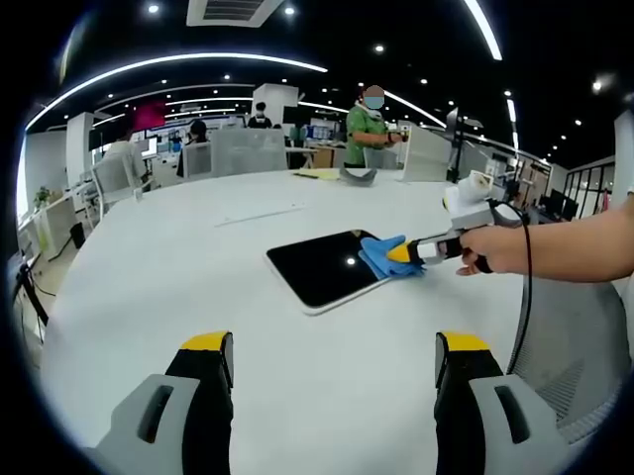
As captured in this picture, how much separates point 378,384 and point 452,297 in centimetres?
20.4

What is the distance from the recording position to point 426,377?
0.574 ft

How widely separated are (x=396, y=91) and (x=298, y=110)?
9.646 feet

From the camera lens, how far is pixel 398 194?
874 mm

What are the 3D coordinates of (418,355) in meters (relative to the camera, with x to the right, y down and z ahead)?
(0.103, 0.132, 0.202)

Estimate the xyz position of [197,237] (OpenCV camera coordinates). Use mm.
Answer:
(-283, -11, 389)

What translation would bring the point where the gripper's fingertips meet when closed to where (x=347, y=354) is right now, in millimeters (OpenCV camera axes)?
(22, 71, 79)

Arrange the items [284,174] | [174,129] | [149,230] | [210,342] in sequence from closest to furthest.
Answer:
[210,342] < [149,230] < [284,174] < [174,129]

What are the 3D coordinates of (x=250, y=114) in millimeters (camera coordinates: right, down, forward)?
(-2515, -4060, 5455)

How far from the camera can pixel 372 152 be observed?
163.6 cm

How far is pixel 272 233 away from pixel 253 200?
0.243 m

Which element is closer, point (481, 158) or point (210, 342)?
point (210, 342)

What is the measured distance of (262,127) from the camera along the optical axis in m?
3.706

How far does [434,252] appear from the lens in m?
0.285

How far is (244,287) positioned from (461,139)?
7.850 feet

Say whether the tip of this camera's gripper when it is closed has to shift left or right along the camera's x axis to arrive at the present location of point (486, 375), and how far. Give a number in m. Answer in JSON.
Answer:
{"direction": "right", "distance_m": 0.066}

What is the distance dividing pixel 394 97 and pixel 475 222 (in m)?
6.103

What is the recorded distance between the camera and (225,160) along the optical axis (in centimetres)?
94.2

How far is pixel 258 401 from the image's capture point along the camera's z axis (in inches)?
5.64

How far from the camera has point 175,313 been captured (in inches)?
8.32

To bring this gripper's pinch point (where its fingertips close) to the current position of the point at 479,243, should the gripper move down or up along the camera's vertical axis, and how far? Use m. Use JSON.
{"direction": "up", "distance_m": 0.048}

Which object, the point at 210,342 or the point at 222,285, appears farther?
the point at 222,285

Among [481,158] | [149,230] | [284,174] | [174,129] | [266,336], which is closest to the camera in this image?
[266,336]

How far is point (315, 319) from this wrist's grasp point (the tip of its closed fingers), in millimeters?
130

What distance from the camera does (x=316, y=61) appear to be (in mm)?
3528

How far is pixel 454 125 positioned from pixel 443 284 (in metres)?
2.128
